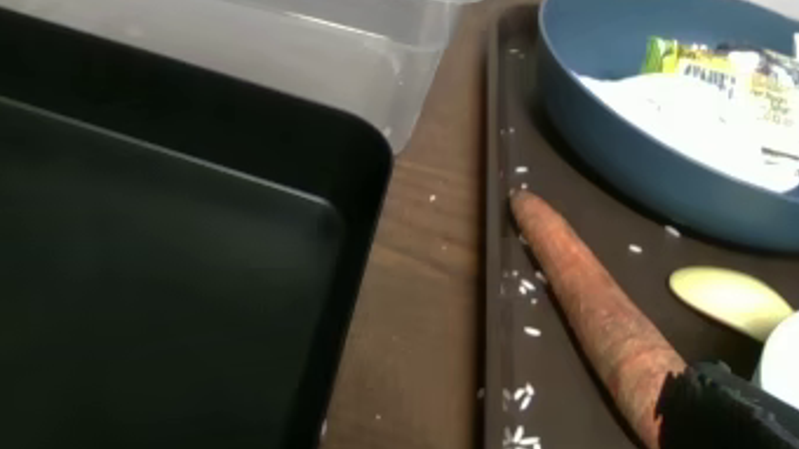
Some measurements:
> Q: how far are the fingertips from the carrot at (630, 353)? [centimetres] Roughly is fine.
20 centimetres.
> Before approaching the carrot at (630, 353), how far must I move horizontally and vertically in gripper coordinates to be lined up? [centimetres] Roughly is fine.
Right by 11 centimetres, down by 11 centimetres.
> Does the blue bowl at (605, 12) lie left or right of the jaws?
Right.
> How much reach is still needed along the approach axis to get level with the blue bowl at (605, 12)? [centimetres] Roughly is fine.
36 centimetres.
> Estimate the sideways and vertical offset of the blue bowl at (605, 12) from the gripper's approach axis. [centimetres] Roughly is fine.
Right by 17 centimetres, down by 6 centimetres.
